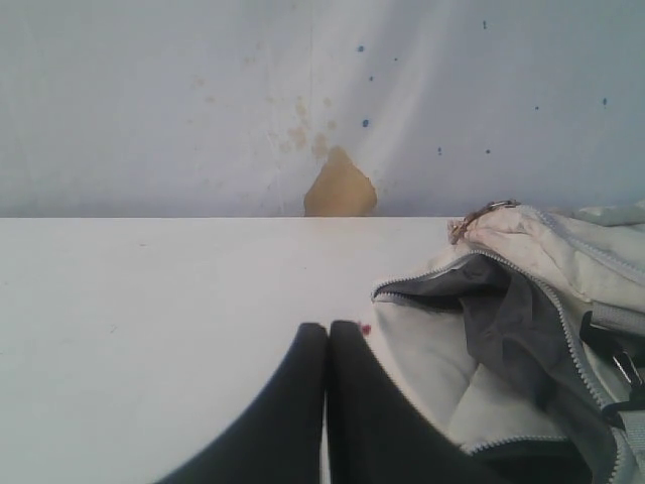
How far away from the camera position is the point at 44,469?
346 mm

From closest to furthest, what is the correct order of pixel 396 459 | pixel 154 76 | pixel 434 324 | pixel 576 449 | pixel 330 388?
pixel 396 459
pixel 330 388
pixel 576 449
pixel 434 324
pixel 154 76

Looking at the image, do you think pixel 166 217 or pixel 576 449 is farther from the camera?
pixel 166 217

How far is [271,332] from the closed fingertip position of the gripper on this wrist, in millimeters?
384

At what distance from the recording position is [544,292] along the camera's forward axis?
36.1 cm

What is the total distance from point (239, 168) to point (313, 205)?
5.14 inches

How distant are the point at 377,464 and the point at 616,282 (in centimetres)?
30.4

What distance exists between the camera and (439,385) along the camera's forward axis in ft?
1.219

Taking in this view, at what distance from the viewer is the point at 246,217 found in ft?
2.637

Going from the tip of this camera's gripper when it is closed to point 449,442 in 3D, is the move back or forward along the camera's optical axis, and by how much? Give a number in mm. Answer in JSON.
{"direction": "back", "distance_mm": 50}

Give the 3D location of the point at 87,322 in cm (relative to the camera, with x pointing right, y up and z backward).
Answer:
(-24.0, -10.5, -51.4)

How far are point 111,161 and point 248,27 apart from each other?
29.5cm

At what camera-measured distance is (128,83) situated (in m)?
0.716

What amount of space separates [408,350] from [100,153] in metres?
0.577

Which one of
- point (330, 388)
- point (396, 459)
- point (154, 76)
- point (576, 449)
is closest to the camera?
point (396, 459)

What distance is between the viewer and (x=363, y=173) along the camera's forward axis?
77.7 cm

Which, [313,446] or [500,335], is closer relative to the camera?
[313,446]

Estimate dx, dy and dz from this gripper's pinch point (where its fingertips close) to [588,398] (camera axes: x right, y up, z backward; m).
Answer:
(0.153, -0.072, -0.171)

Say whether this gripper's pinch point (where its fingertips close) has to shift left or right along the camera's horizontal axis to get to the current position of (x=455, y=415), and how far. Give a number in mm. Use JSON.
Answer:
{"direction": "right", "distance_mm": 89}

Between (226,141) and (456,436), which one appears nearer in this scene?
(456,436)

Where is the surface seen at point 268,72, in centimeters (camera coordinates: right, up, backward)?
(-7.5, 21.1, -71.1)

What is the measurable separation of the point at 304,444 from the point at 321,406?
0.016 metres

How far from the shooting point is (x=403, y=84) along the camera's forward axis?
0.722 metres

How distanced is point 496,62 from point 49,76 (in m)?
0.635

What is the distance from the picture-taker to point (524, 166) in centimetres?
78.7

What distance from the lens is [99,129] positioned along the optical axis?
745 millimetres

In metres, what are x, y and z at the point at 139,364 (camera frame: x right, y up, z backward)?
(-0.163, -0.130, -0.450)
